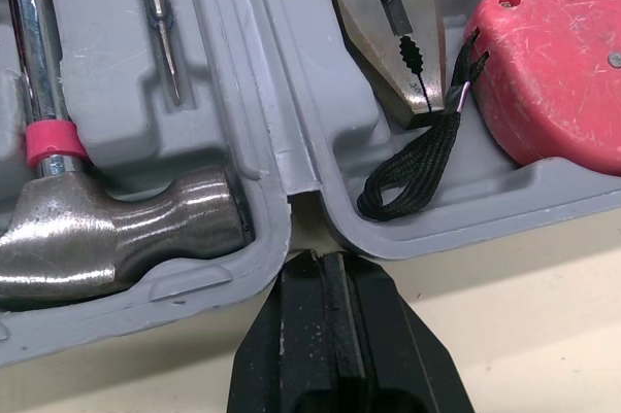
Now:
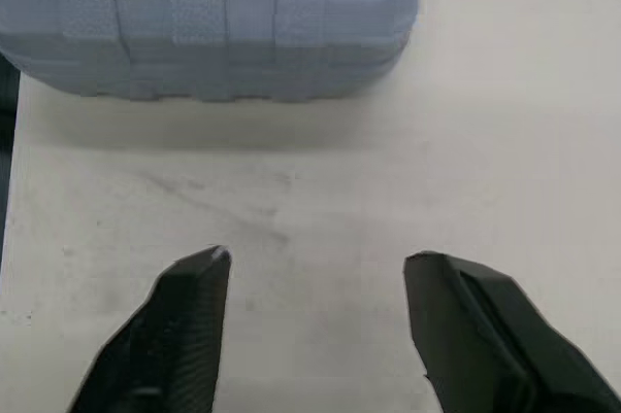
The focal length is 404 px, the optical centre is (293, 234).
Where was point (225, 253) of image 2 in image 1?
on the gripper
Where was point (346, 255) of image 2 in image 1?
out of view
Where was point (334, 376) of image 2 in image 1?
out of view
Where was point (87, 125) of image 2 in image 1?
out of view
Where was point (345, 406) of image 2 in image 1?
out of view
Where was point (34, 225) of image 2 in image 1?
out of view
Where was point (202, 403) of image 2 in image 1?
on the gripper
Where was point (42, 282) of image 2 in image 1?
out of view
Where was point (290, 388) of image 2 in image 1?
out of view
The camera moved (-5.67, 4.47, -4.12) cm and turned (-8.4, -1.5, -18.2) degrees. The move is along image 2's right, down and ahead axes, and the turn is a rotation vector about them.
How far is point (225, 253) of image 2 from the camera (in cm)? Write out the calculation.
Match in image 1: it moves with the camera, so can't triangulate
Estimated depth ~ 10.2 cm
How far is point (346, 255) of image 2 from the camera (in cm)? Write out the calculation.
Match in image 1: out of view, so can't triangulate
Estimated depth ~ 13.2 cm
